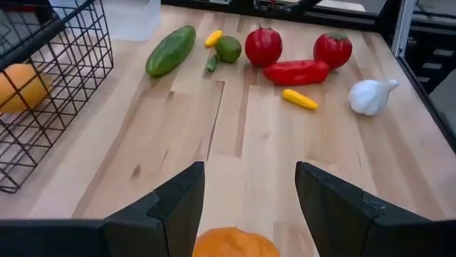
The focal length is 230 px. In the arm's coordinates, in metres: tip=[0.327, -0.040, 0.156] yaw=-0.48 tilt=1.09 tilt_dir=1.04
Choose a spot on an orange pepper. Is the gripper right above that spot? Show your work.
Orange pepper: at (235, 243)
Going straight down, the gripper lands at: (228, 244)
Error right in the image: about 0.005 m
Error up in the image: about 0.001 m
Image right, in the arm's axes = (cos(yaw), sin(yaw)) = (cos(-0.48), sin(-0.48)) = (0.887, -0.462)
Image up, in the arm's axes = (-sin(yaw), cos(yaw)) = (0.462, 0.887)
Move = error right * image right + error up * image up = 0.005 * (0.887, -0.462) + 0.001 * (0.462, 0.887) = (0.005, -0.001) m
Target = tip + move = (0.327, -0.040) + (0.005, -0.001) = (0.332, -0.041) m
Length of the move = sqrt(0.005^2 + (-0.001)^2) = 0.005 m
Lined up (within 0.02 m)? 0.005 < 0.02, so yes
